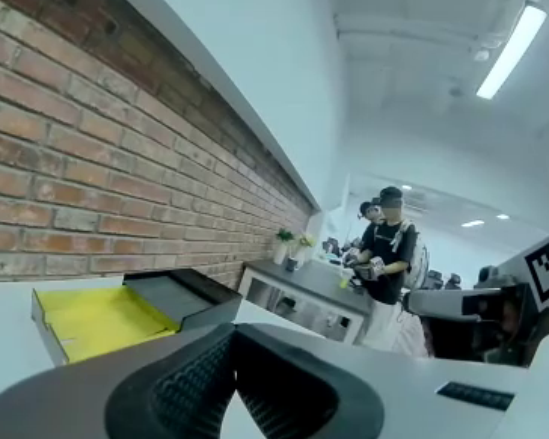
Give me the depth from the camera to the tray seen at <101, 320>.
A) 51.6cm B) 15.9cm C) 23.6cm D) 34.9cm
D)
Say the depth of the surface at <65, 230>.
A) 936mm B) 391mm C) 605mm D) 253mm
B)
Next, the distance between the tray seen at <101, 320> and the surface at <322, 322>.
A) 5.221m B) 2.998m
B)
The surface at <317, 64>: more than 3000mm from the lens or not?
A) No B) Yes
A)
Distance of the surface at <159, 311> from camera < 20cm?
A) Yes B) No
B)
